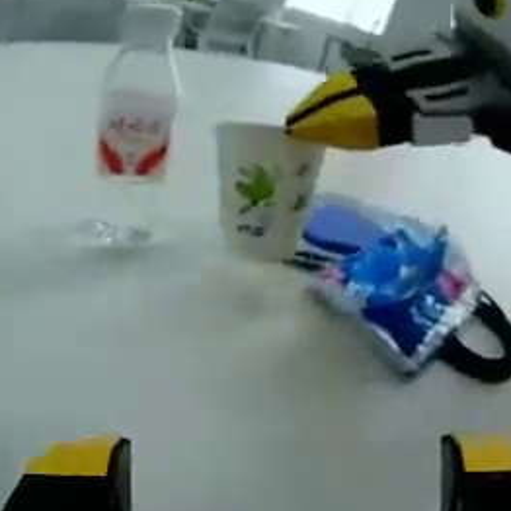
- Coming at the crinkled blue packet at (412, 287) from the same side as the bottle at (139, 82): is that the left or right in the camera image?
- Left.
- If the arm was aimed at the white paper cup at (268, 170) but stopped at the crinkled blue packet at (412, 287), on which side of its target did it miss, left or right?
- Right.
